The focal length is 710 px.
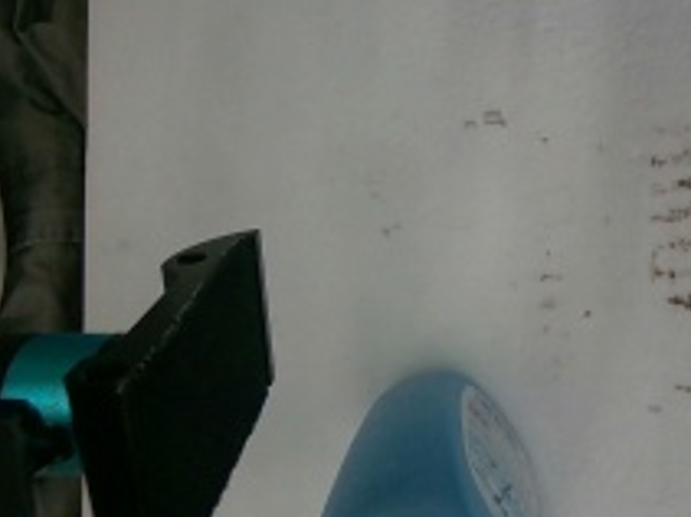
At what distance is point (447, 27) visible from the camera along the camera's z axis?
0.910 feet

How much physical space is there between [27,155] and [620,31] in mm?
277

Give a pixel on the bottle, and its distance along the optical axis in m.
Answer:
(420, 515), 0.135 m

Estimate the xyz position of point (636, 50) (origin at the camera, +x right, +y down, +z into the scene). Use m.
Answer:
(0.114, -0.082, 0.263)

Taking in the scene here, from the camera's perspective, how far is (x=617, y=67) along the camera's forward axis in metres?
0.264

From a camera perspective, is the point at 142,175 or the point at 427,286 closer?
the point at 427,286

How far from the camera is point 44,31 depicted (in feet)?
1.140

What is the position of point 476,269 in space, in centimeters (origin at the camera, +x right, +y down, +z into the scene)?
(5.2, 0.4, 27.7)

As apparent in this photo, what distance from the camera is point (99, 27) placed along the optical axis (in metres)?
0.307

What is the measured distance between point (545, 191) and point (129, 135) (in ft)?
0.559

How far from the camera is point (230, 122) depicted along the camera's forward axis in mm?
296

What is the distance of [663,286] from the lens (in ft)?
0.860

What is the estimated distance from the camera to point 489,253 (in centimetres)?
27.6

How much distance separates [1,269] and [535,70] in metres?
0.253

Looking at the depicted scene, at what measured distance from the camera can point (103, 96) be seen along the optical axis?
307 mm

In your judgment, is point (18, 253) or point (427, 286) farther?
point (18, 253)

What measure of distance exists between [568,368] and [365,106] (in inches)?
5.15

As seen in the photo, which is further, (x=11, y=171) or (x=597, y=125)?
(x=11, y=171)
